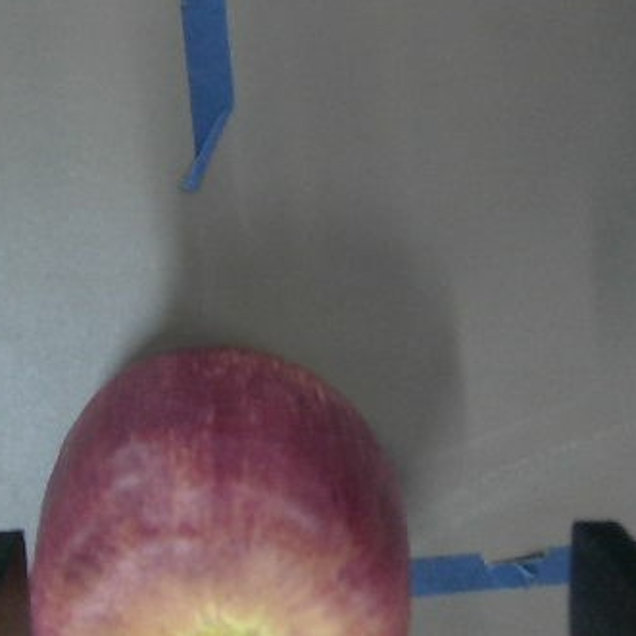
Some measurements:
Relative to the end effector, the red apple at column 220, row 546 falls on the left.
